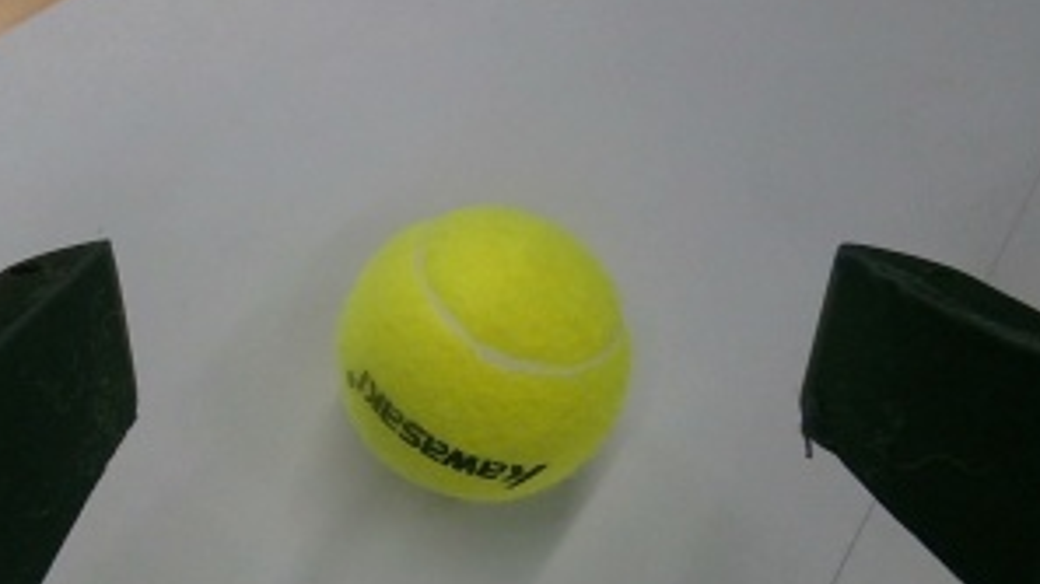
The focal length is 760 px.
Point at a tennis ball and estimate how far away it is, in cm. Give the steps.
Position in the image: (484, 340)
Endpoints: (337, 353), (628, 353)
Size in the image = 628 − 337 = 291 px
Real size ≈ 6.1 cm
Distance = focal length × real size ÷ size in the image = 760 × 6.1 ÷ 291 = 15.9 cm
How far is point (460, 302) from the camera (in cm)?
14.8
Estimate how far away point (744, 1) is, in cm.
30.3
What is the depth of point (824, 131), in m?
0.27
